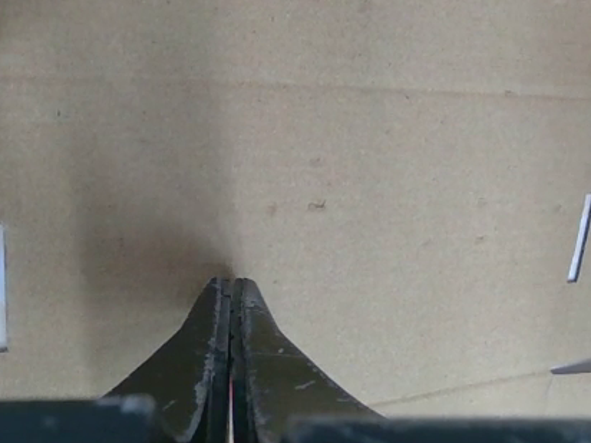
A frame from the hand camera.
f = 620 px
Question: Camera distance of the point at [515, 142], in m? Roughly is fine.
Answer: 0.18 metres

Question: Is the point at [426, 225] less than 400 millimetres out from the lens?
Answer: yes

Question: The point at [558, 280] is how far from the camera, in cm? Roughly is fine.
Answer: 21 centimetres

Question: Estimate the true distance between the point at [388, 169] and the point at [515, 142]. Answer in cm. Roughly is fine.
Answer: 4 centimetres

